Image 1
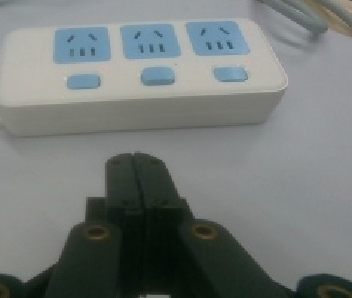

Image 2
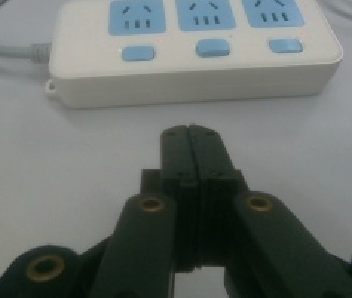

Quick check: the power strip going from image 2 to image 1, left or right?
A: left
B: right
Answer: A
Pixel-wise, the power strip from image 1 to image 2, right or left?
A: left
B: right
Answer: B
